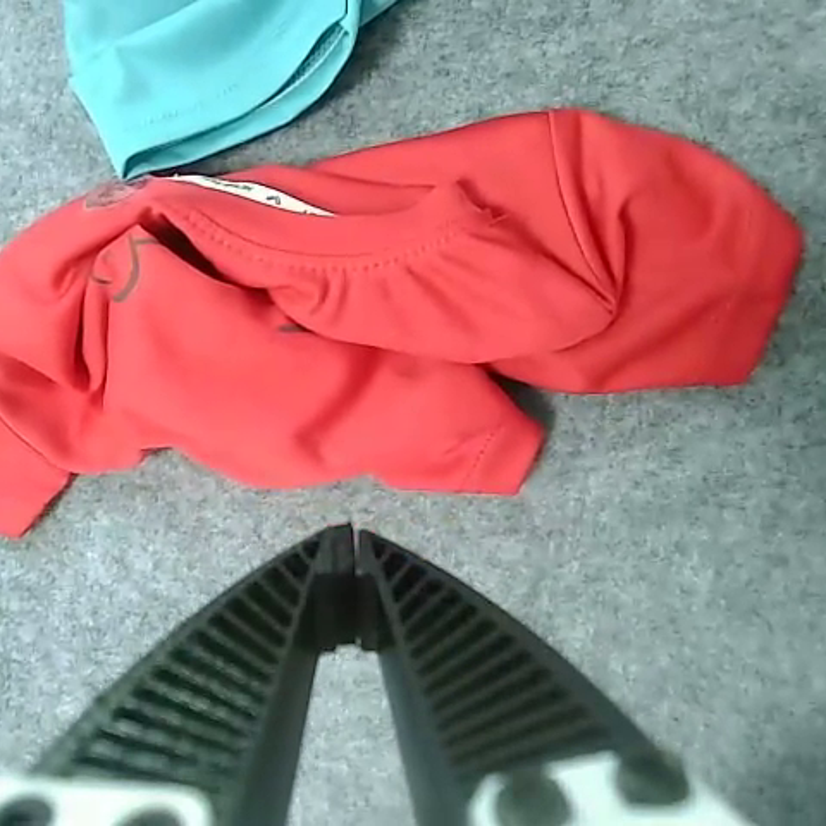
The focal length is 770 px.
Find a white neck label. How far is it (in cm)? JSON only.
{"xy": [255, 193], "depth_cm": 24.3}
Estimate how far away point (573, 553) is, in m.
0.259
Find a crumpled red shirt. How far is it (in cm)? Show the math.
Location: (367, 310)
Opposite edges: (349, 154), (406, 488)
Size in pixels = √((406 - 349)² + (488 - 154)²) = 339 px
Actual size ≈ 11.3 cm
Distance from the camera = focal length × actual size / size in pixels = 770 × 11.3 / 339 = 25.7 cm
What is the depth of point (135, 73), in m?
0.268
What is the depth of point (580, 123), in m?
0.239
